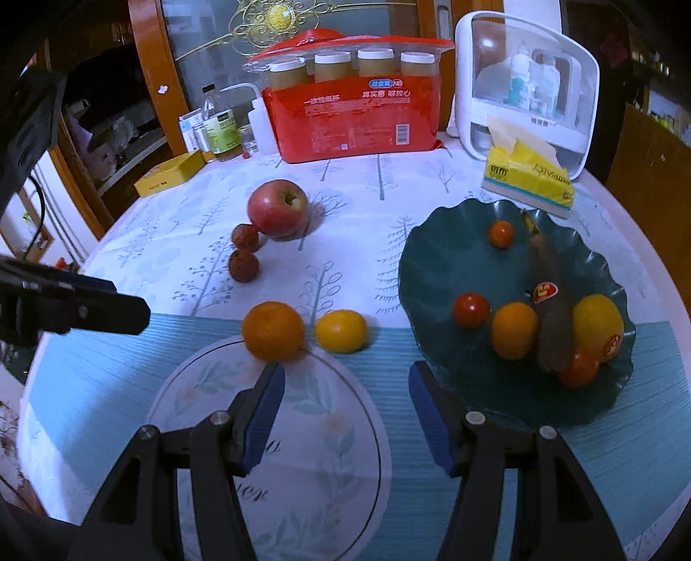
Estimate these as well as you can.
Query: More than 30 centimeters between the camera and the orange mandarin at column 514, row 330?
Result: Nope.
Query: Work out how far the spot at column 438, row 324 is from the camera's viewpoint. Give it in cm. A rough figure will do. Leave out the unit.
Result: 18
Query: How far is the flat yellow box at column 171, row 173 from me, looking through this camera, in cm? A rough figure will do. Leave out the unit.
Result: 46
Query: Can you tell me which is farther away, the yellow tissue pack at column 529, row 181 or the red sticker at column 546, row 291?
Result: yellow tissue pack
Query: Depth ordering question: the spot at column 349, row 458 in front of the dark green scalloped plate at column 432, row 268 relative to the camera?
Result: Yep.
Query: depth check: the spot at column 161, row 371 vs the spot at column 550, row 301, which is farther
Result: spot at column 161, row 371
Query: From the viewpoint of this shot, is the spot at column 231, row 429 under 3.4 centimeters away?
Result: Nope.
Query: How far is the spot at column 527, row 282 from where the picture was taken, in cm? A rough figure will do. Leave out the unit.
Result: 20
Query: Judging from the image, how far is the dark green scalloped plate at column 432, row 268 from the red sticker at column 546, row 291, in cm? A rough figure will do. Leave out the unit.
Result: 10
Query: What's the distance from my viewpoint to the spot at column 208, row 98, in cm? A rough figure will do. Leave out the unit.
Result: 39
